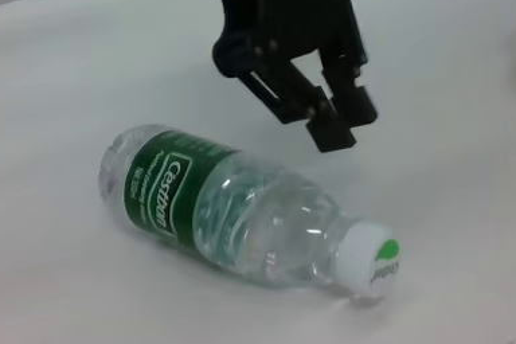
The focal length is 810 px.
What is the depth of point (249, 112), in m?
0.591
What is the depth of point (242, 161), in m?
0.418
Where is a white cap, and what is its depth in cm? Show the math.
Pixel: (368, 251)
Edge pixels: (357, 295), (377, 225)
Apparent span = √((377 - 357)² + (295 - 225)²) = 73 px
True span ≈ 3.4 cm
Distance = focal length × true span / apparent span = 810 × 3.4 / 73 = 37.7 cm
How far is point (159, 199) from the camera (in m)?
0.421
